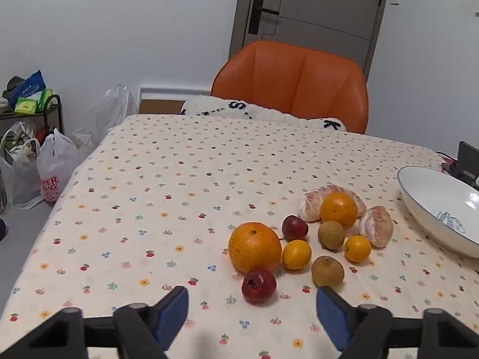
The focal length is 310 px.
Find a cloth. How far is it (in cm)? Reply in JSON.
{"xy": [203, 105], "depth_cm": 81.9}
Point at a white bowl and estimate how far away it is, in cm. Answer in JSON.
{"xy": [454, 214], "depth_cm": 38.2}
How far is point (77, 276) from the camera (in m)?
0.20
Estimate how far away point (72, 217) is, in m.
0.26
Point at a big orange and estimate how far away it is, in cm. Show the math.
Position in the image: (253, 246)
Edge pixels: (227, 249), (281, 245)
Apparent size = √((281 - 227)² + (249 - 245)²) = 54 px
Real size ≈ 4.0 cm
Distance from the camera = focal length · real size / apparent size = 310 · 4.0 / 54 = 23.0 cm
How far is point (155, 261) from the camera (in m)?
0.23
